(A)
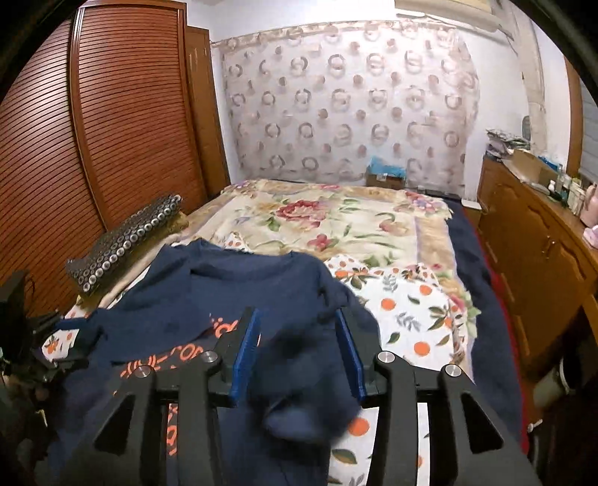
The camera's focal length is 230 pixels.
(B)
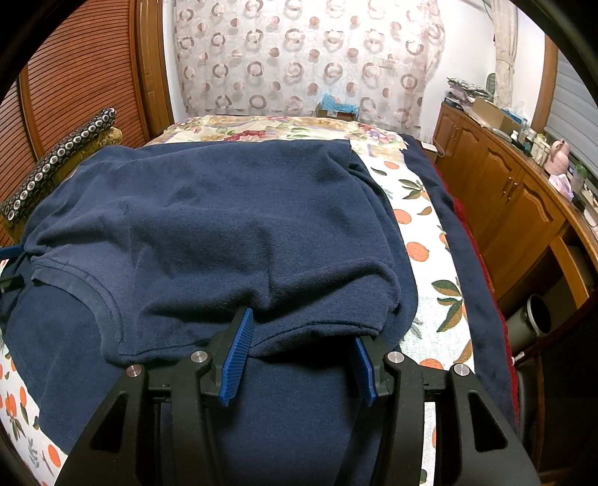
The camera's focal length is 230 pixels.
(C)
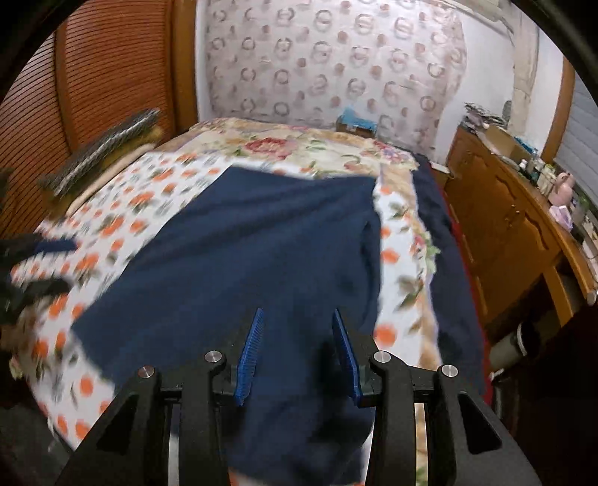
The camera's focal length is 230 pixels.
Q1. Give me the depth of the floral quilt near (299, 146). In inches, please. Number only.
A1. 41.2

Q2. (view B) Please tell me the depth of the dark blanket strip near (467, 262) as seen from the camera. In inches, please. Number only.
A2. 20.4

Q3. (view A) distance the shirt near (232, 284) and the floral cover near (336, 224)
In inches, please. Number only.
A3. 28.6

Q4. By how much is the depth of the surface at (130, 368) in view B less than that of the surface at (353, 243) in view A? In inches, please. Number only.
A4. 32.2

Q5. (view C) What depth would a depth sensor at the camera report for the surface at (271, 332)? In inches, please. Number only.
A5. 6.1

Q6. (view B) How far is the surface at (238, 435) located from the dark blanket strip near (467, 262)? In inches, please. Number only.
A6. 25.9

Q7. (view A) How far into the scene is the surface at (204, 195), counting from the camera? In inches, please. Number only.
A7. 53.8

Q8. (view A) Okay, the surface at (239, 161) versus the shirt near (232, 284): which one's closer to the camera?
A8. shirt near (232, 284)

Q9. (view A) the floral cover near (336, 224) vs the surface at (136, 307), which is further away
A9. floral cover near (336, 224)

